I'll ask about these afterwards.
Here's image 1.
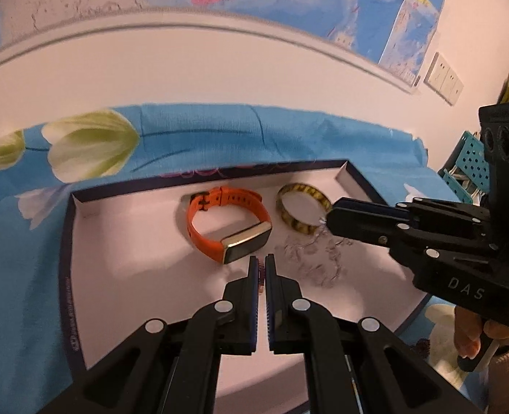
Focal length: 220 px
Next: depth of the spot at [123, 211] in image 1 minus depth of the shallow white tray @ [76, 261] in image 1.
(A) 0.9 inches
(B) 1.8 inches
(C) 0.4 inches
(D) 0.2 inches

(B) 1.8 inches

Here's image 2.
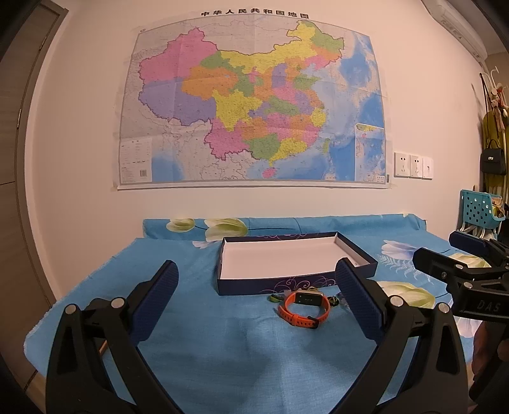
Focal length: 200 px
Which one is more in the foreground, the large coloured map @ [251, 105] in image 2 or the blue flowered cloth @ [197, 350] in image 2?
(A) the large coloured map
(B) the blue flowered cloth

(B) the blue flowered cloth

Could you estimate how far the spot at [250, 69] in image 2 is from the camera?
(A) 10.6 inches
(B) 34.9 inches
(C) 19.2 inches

(C) 19.2 inches

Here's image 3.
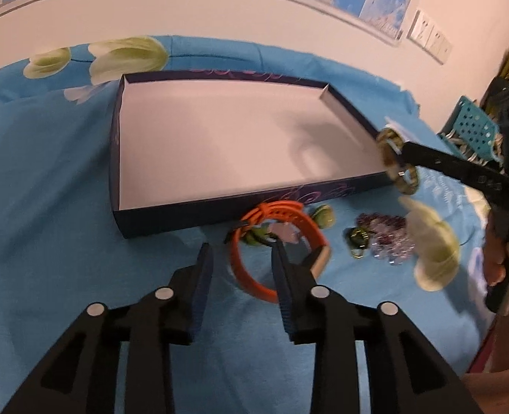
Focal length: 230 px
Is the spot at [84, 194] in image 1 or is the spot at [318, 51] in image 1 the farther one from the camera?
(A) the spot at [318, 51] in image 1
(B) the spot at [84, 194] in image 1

(A) the spot at [318, 51] in image 1

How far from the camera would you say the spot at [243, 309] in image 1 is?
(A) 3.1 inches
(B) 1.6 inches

(A) 3.1 inches

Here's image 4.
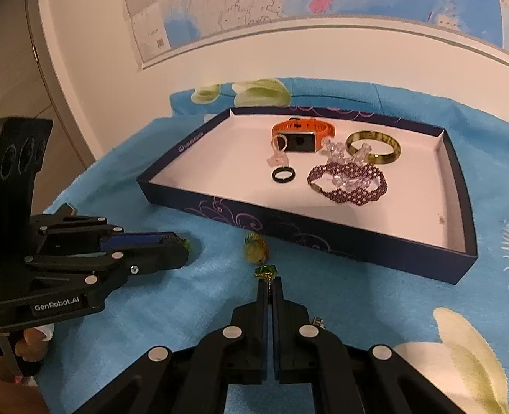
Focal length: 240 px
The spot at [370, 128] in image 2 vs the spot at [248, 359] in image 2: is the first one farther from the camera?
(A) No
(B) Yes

(B) Yes

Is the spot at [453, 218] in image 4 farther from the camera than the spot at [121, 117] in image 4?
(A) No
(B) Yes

(A) No

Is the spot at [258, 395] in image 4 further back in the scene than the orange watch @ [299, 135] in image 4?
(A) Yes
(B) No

(B) No

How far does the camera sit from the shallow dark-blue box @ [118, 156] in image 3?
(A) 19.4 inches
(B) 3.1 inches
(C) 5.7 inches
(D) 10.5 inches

(C) 5.7 inches

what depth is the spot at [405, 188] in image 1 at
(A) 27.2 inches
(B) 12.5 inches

(B) 12.5 inches

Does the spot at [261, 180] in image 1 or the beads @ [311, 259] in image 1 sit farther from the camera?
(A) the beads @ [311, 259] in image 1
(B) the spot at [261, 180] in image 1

(B) the spot at [261, 180] in image 1

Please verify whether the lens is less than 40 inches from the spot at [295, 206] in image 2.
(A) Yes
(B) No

(A) Yes

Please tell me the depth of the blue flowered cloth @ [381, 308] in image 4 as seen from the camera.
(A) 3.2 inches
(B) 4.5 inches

(B) 4.5 inches

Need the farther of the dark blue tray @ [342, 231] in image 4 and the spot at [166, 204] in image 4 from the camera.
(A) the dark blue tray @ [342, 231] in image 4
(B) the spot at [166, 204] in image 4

(B) the spot at [166, 204] in image 4

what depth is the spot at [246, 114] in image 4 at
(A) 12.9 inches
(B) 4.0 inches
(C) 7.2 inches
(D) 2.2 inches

(A) 12.9 inches

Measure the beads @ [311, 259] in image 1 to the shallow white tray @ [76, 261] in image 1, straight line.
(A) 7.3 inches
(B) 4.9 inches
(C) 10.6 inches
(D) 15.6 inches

(A) 7.3 inches

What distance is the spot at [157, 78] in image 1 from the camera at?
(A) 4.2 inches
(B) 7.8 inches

(B) 7.8 inches

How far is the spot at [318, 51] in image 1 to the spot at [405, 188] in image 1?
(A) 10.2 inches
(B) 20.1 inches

(A) 10.2 inches

